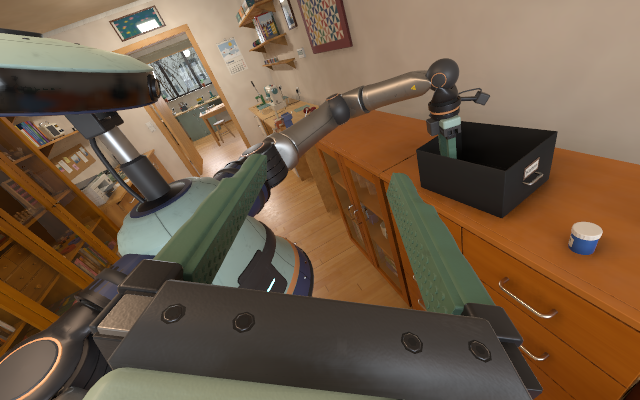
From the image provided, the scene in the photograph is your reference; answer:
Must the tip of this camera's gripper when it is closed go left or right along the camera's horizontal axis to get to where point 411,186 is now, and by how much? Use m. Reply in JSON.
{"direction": "right", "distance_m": 0.048}

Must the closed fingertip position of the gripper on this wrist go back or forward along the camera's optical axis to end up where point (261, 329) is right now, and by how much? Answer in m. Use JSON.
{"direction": "back", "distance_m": 0.113}

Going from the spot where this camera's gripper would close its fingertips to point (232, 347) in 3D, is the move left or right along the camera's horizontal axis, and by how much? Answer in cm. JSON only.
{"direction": "left", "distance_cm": 2.3}

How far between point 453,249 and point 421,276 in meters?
0.017

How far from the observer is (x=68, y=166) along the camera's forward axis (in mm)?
2920

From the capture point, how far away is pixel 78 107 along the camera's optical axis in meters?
0.250

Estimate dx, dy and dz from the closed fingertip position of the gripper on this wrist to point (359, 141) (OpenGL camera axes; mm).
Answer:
(185, 266, -1054)

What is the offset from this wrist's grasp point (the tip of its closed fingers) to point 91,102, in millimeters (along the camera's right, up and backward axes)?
(-238, 83, -90)

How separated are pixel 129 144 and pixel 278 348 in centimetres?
41.9

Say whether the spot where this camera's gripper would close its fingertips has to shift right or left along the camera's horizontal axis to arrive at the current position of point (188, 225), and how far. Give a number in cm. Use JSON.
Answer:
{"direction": "left", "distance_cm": 5.5}

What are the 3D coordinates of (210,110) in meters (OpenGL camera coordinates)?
(-2.546, 2.081, -5.888)

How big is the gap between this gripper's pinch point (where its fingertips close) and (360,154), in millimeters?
972

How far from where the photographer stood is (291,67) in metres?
3.132

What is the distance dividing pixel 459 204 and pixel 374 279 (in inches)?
45.21

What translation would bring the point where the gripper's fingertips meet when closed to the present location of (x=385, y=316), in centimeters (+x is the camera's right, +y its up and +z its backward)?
(1.0, -4.4, 10.7)

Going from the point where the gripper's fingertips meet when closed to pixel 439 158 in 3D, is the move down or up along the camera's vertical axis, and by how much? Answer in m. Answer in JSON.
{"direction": "up", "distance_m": 0.092}

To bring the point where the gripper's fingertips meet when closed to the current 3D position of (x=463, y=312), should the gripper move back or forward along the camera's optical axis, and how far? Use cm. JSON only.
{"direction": "back", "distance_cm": 8.9}

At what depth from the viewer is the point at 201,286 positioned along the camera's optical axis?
61 millimetres

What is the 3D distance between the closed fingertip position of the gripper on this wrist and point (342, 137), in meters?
1.214

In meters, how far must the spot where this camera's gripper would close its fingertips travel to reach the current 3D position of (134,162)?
0.333
